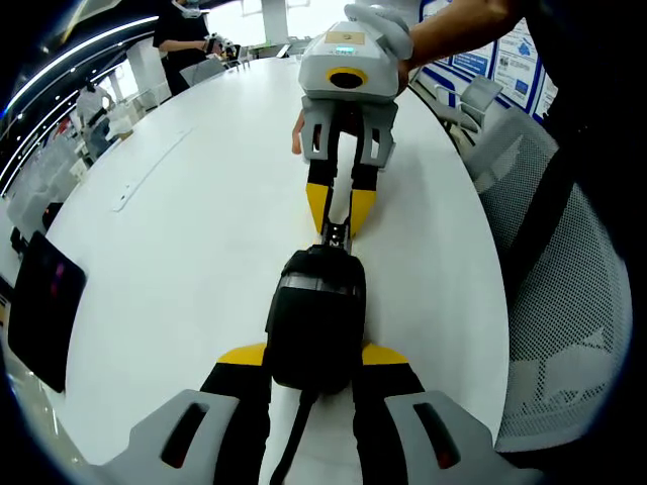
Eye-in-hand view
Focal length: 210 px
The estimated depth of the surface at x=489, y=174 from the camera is 26.9 cm.
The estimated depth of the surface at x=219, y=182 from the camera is 27.7 cm.
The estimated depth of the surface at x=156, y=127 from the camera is 49.3 cm.
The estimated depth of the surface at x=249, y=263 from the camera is 20.4 cm.
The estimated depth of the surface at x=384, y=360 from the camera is 8.8 cm.
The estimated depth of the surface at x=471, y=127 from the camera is 131.3 cm.
